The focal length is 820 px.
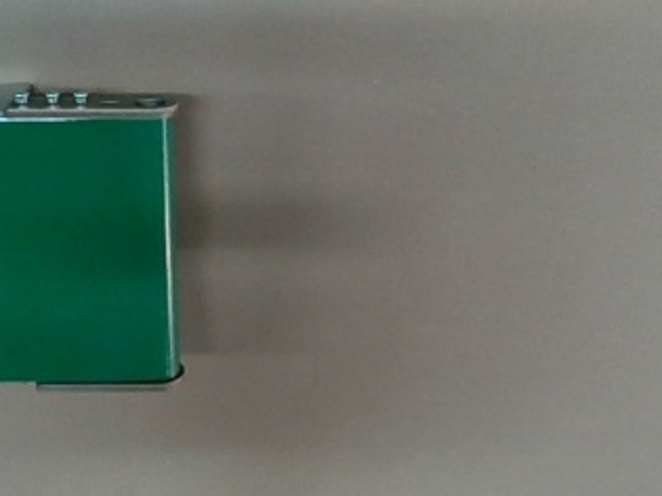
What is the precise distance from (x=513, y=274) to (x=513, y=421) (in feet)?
0.371

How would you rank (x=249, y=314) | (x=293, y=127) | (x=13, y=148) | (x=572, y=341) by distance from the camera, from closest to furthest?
(x=13, y=148)
(x=293, y=127)
(x=249, y=314)
(x=572, y=341)

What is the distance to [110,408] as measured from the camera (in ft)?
1.742

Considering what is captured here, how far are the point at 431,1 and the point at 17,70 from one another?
0.756ft

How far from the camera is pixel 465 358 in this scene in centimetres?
54.5

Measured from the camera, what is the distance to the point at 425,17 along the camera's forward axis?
0.452m

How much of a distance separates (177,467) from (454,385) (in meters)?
0.198

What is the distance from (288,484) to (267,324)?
13.0 centimetres

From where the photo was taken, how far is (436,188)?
493 millimetres

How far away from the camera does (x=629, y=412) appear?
1.891 ft

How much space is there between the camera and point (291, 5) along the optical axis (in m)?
0.440

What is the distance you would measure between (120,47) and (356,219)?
0.557 ft

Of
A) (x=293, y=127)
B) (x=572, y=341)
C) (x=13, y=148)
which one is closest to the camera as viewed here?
(x=13, y=148)

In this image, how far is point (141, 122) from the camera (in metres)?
0.389

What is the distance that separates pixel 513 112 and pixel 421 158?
0.058 m

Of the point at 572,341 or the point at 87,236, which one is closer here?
the point at 87,236

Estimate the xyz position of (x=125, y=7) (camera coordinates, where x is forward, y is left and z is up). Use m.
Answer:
(0.430, 0.111, 0.130)

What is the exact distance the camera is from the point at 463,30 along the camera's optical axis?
1.499 ft

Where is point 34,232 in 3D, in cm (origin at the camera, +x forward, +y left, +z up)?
(40.3, 15.2, 0.8)

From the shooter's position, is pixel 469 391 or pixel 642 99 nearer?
pixel 642 99

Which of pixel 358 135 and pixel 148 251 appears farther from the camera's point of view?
pixel 358 135

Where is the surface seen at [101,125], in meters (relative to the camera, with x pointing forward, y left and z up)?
(0.387, 0.112, 0.060)

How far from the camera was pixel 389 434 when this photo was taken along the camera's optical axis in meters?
0.563
